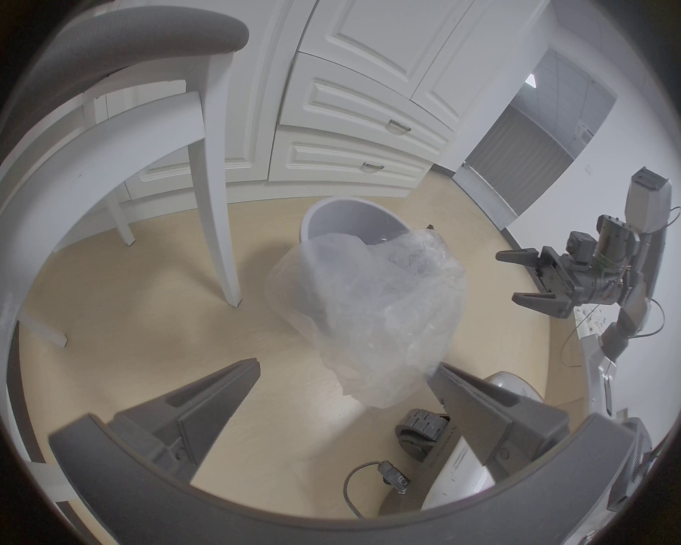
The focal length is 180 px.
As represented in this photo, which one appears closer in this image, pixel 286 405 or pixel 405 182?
pixel 286 405

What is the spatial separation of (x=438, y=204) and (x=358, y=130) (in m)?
0.96

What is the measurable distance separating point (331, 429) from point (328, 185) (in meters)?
0.74

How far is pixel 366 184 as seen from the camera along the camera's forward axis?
74.9 centimetres

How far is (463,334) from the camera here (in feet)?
1.92

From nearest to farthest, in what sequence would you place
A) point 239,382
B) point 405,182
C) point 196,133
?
1. point 239,382
2. point 196,133
3. point 405,182

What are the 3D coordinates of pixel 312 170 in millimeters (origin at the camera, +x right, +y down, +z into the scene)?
(-92, -338, 557)

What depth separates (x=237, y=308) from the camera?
14.68 inches

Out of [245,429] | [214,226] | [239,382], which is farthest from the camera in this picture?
[245,429]

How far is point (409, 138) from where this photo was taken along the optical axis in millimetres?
575

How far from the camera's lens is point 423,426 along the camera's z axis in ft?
0.85

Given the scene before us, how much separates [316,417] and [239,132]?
0.66 meters

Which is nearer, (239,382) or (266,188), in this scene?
(239,382)

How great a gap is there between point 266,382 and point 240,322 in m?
0.14

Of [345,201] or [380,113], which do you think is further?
[380,113]

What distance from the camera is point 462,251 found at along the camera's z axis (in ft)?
3.06

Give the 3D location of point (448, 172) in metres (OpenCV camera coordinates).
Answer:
(1.342, -1.250, 1.904)

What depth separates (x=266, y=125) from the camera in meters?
0.36

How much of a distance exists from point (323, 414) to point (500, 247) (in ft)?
6.42

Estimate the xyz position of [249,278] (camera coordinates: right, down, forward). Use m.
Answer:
(-0.221, 0.014, 0.421)

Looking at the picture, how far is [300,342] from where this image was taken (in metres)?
0.39

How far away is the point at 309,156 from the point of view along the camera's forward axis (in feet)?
1.65

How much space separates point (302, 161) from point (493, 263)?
1.37m
